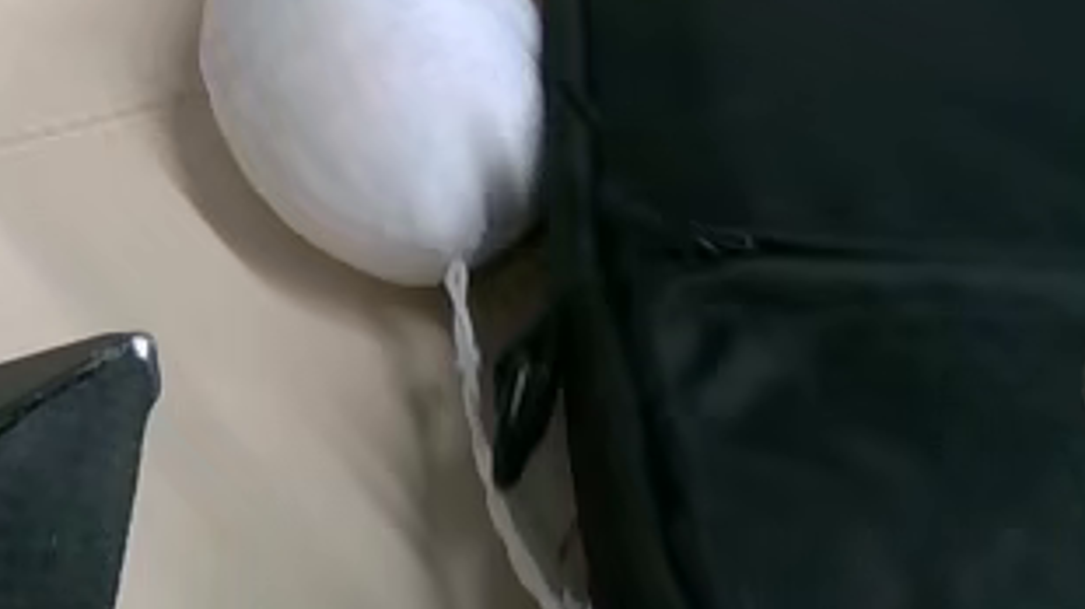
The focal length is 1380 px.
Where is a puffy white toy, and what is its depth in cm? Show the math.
Position in the image: (372, 29)
Opposite edges: (216, 104), (538, 36)
Apparent size = sqrt((538 - 216)^2 + (104 - 36)^2) = 329 px
Physical size ≈ 5.5 cm
Depth = focal length * physical size / apparent size = 1380 * 5.5 / 329 = 23.1 cm
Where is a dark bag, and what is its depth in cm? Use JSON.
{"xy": [894, 502], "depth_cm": 17.6}
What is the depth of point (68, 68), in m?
0.26
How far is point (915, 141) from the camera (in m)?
0.24
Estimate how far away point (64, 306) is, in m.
0.22
